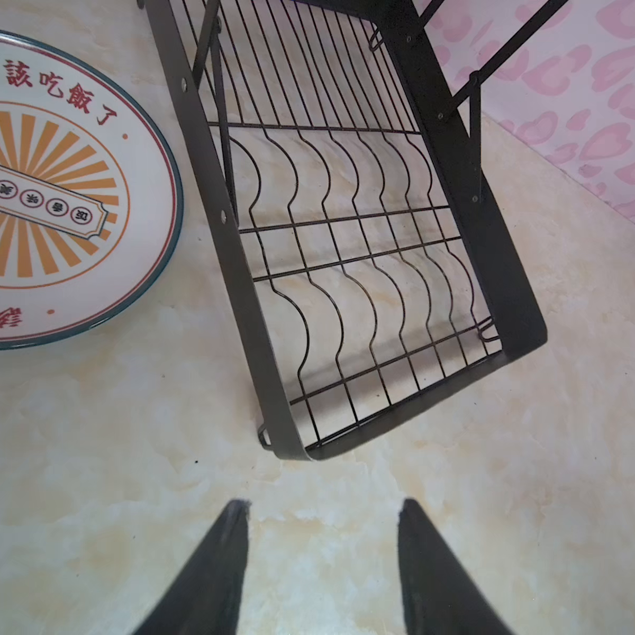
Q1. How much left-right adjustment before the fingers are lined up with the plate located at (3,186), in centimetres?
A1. Probably 20.3 cm to the left.

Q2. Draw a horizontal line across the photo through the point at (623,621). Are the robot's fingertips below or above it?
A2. In the photo, the robot's fingertips are above the point at (623,621).

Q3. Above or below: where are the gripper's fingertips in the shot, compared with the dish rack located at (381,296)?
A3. The gripper's fingertips appear below the dish rack located at (381,296) in the shot.

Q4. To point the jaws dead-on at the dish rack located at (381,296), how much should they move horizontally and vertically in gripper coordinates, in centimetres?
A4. The gripper should go 5.7 cm to the right and 5.1 cm down.

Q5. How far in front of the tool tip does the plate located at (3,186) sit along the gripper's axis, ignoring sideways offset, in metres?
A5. Estimated 0.175 m.

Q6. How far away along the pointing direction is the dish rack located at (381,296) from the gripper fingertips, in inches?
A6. 10.0 in from the fingertips.

